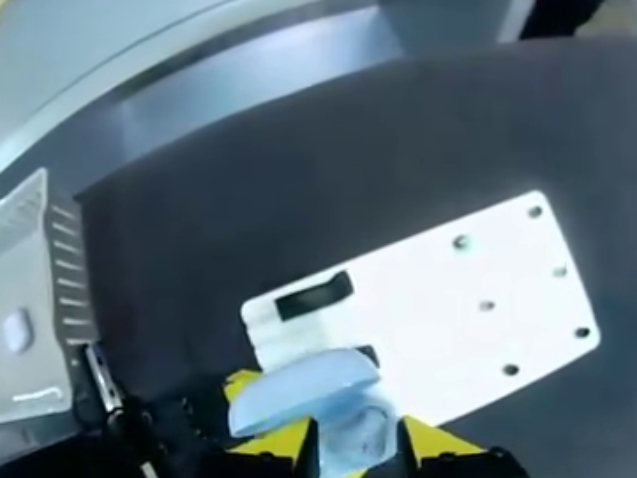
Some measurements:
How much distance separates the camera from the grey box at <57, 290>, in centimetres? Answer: 29.3 centimetres
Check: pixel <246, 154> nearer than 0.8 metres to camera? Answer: yes
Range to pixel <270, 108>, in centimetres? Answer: 37.0 centimetres
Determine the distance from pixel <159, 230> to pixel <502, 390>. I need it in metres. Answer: 0.354 metres
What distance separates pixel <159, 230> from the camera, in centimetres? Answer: 35.5 centimetres
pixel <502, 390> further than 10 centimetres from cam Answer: yes
